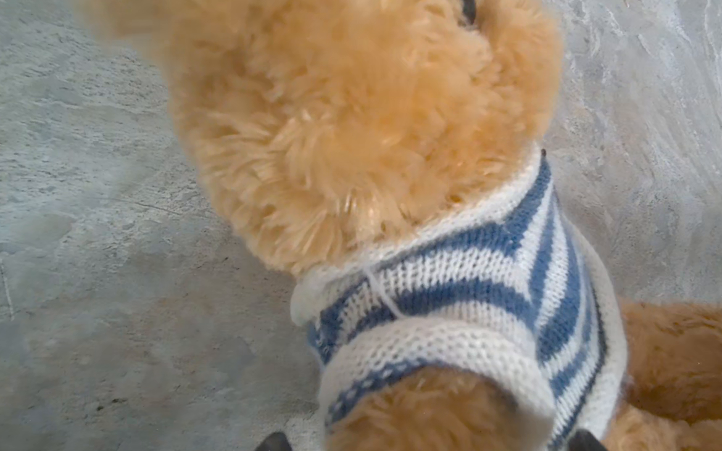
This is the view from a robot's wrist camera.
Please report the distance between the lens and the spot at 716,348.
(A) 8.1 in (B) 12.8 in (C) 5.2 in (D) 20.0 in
(C) 5.2 in
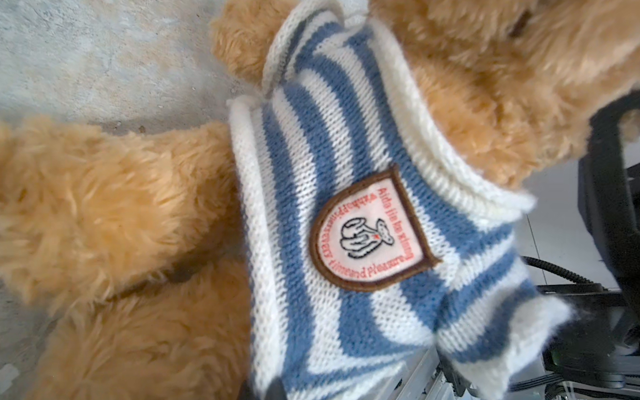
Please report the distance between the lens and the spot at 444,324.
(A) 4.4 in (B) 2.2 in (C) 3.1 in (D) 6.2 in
(A) 4.4 in
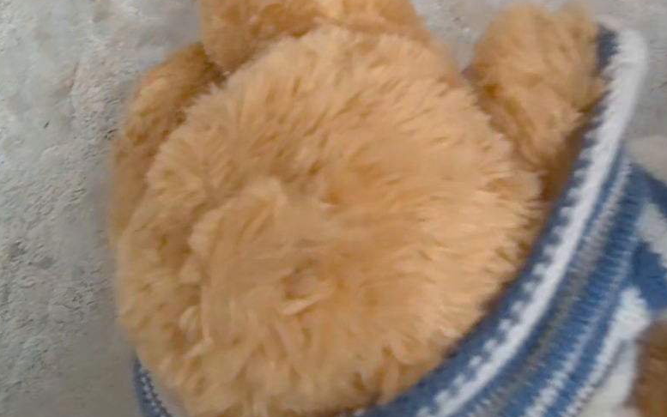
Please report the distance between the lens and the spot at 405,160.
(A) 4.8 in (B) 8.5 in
(A) 4.8 in
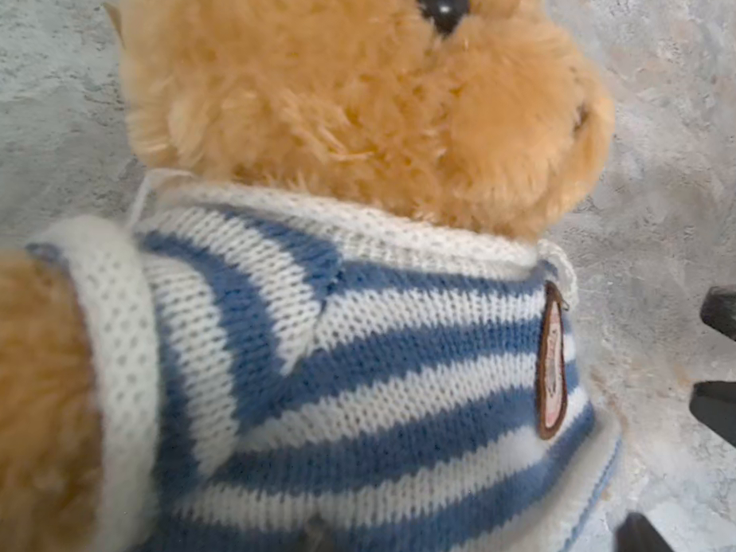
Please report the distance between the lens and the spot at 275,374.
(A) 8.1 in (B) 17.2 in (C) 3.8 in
(C) 3.8 in
